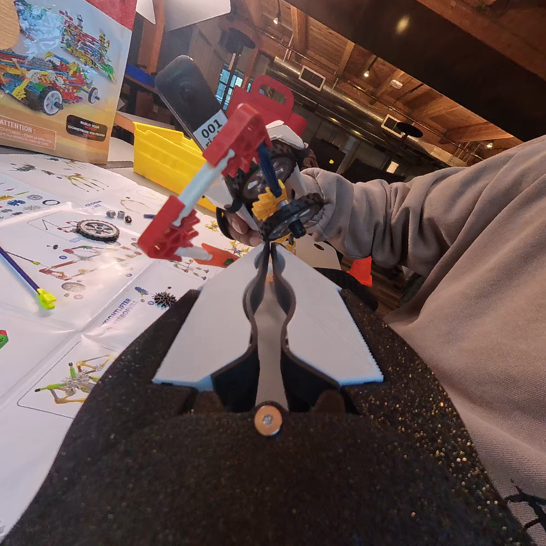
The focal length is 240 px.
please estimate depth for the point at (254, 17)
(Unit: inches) It's 191.2 inches away.
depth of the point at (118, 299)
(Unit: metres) That's 0.245 metres.
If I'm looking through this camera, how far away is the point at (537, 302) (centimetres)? Looks like 20.2 centimetres.
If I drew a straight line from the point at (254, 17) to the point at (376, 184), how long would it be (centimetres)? It comes to 686.1 centimetres.
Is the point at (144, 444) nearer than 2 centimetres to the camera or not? No
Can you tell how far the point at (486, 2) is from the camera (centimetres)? Roughly 258.4 centimetres from the viewpoint.
